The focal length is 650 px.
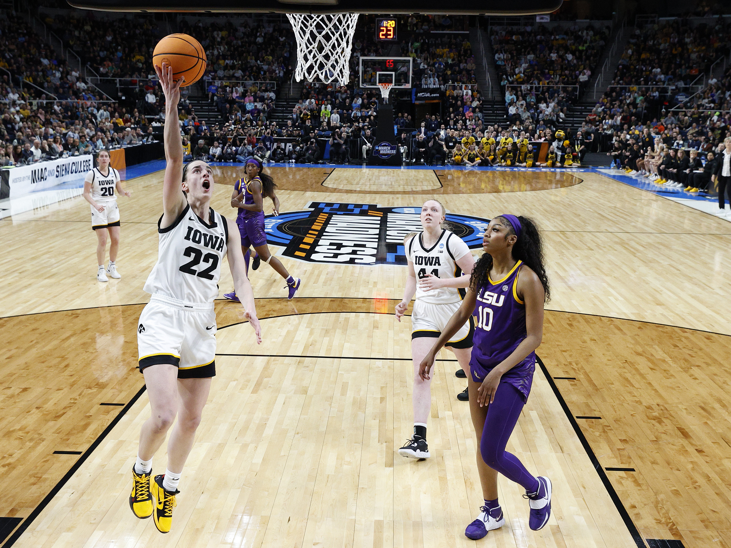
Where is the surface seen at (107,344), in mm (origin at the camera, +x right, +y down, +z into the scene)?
(-2542, 700, 6387)

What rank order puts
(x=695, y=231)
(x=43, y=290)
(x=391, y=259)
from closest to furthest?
(x=43, y=290), (x=391, y=259), (x=695, y=231)

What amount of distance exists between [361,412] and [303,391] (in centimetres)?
62

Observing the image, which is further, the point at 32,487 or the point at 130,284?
the point at 130,284

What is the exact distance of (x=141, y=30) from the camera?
31.4m

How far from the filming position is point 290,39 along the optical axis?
1283 inches

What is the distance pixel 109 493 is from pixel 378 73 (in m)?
21.6

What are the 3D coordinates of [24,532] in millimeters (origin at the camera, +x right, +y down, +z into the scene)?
(-1832, 1389, 3479)

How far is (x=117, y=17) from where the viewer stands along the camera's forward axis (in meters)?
31.7

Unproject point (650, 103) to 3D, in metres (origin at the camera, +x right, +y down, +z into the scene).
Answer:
(11.65, -6.96, 26.44)

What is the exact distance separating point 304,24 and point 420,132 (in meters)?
14.2

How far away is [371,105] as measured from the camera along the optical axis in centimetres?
2731

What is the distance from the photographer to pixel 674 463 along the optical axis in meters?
4.35

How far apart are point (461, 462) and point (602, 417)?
1.39 meters

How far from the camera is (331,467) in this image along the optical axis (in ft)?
13.9

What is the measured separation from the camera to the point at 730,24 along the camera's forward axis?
29.0 m

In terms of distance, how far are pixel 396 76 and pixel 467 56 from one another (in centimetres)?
712

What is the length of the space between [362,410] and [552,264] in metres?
5.78

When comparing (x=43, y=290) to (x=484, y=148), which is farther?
(x=484, y=148)

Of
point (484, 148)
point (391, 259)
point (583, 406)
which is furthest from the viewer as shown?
point (484, 148)

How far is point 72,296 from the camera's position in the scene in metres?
7.99

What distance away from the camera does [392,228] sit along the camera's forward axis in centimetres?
1256
